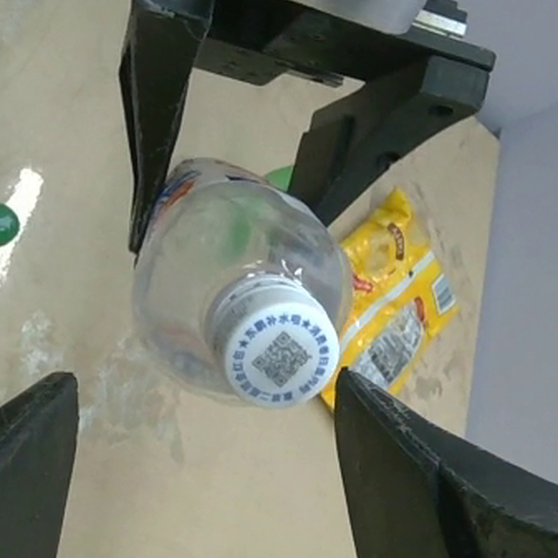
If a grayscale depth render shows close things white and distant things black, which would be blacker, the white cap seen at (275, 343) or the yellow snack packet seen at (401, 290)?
The yellow snack packet.
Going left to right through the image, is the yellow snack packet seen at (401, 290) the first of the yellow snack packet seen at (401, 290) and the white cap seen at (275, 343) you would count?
No.
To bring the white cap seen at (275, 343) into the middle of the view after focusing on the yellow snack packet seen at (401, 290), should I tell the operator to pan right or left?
Left.
